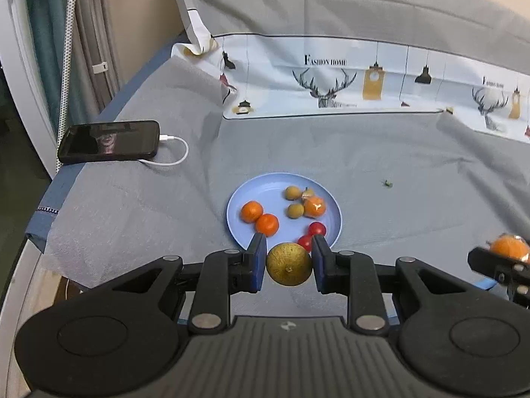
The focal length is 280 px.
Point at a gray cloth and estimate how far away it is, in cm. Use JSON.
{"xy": [411, 184], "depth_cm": 58.6}
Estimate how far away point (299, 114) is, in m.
0.727
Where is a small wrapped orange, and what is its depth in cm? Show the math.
Pixel: (315, 207)
Edges: (304, 204), (326, 209)
Apparent size = sqrt((326 - 304)**2 + (209 - 204)**2) = 23 px
Real size ~ 4.0 cm
Distance = focal length * real size / apparent size = 280 * 4.0 / 23 = 48.7 cm
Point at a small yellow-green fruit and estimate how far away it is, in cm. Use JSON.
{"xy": [289, 265], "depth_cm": 12.2}
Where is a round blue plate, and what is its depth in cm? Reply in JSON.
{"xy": [260, 190], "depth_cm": 52.2}
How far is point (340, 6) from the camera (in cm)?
66.4
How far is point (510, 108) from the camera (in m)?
0.793
